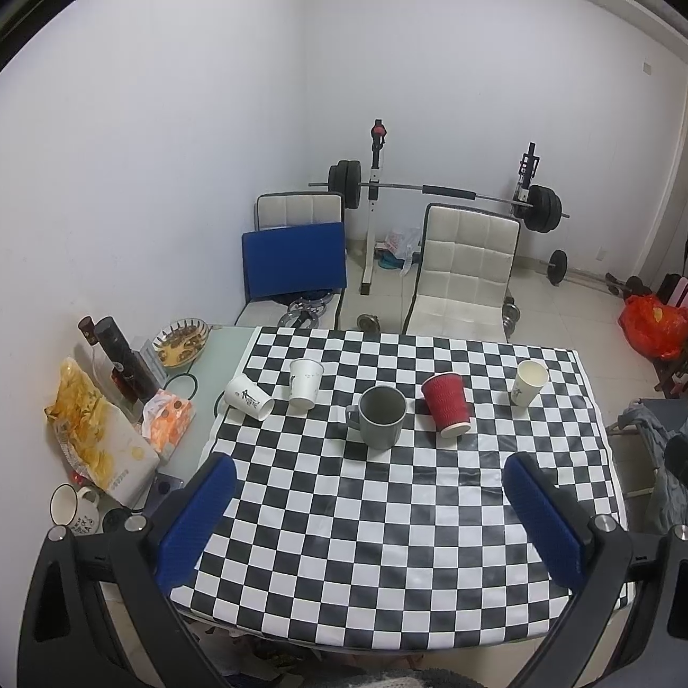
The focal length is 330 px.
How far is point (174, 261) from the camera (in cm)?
78.0
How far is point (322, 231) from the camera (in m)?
1.26
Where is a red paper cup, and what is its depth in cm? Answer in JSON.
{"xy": [446, 405], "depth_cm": 58.5}
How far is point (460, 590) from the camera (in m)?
0.41
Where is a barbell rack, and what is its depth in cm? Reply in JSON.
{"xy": [444, 190], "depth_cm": 176.7}
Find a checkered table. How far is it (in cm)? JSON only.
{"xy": [392, 518], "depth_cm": 50.2}
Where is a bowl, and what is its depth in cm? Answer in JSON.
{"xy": [181, 341], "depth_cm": 75.4}
